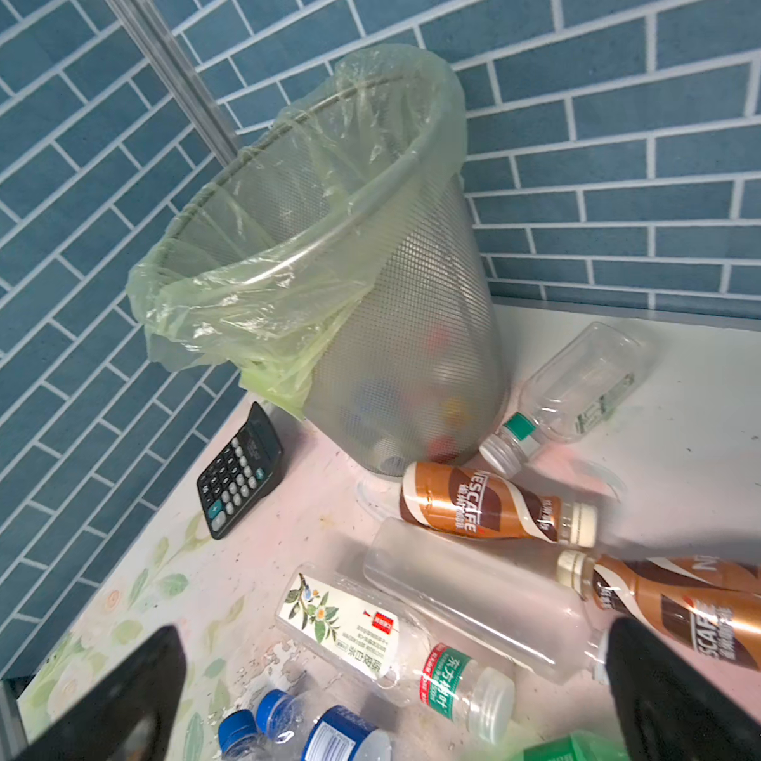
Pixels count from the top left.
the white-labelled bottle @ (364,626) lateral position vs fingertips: 18 millimetres left
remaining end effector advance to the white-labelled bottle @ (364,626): 169 millimetres
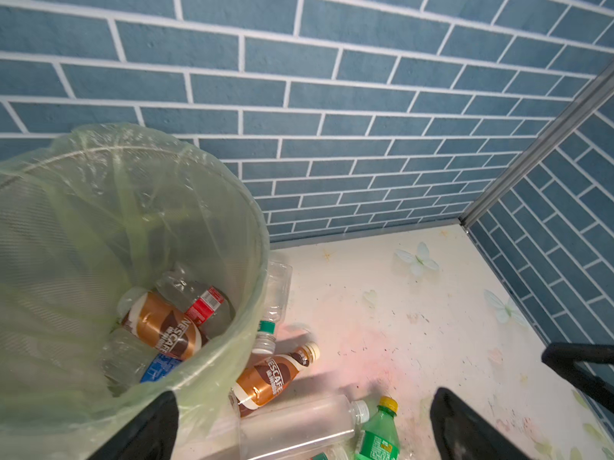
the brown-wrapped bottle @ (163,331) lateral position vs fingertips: 188 millimetres left
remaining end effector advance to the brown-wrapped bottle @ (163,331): 213 millimetres
